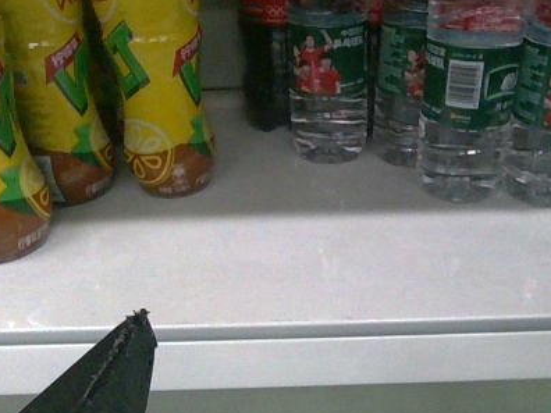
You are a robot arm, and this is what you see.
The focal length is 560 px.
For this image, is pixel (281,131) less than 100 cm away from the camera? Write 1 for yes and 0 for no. 1
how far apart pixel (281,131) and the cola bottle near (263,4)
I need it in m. about 0.117 m
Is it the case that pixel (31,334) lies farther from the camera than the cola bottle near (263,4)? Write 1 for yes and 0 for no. 0
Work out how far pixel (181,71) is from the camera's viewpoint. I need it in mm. about 384 mm
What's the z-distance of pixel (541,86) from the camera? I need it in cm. about 35.2 cm
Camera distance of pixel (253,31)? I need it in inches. about 18.9 in
